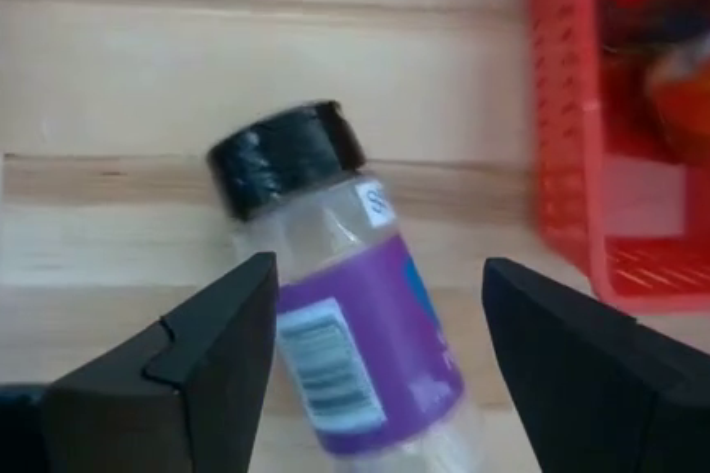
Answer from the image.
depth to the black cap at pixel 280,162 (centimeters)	14.3
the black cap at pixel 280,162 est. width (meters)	0.023
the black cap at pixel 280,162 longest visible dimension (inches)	1.6
